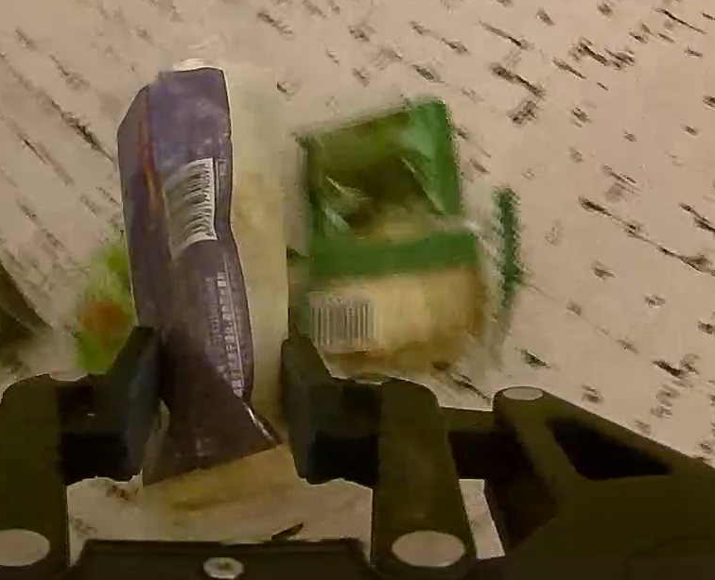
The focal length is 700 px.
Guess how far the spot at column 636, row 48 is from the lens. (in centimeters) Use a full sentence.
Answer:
In this image, the depth of the spot at column 636, row 48 is roughly 28.6 centimeters.
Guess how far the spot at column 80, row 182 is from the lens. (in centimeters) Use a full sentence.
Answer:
In this image, the depth of the spot at column 80, row 182 is roughly 28.0 centimeters.
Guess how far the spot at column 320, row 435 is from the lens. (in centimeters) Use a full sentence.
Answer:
In this image, the depth of the spot at column 320, row 435 is roughly 9.4 centimeters.
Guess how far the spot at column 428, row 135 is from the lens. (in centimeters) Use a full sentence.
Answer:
In this image, the depth of the spot at column 428, row 135 is roughly 24.7 centimeters.
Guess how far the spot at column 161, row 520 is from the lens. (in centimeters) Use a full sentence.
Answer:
In this image, the depth of the spot at column 161, row 520 is roughly 19.9 centimeters.
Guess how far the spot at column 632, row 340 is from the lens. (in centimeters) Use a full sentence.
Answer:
In this image, the depth of the spot at column 632, row 340 is roughly 21.9 centimeters.
